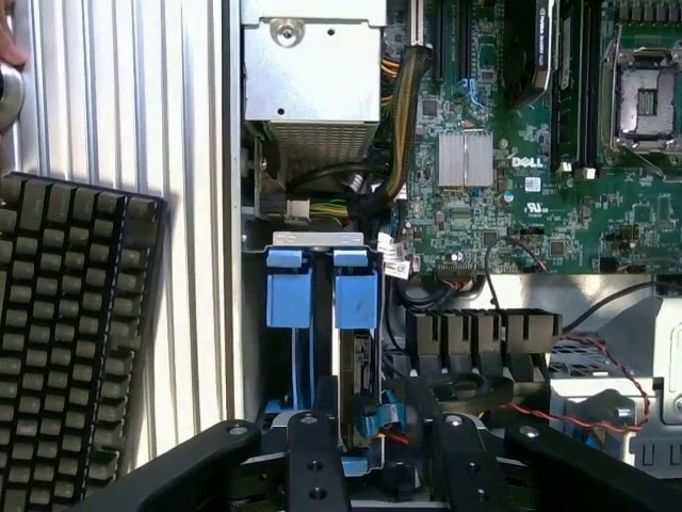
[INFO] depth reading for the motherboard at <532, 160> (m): 0.348
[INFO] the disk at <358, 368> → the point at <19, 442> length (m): 0.305
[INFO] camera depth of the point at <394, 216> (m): 0.292
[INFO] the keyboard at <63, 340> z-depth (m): 0.332
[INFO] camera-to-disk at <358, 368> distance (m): 0.218
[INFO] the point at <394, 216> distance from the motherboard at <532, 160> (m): 0.145
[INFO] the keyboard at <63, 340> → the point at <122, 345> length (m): 0.044
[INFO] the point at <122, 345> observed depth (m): 0.340
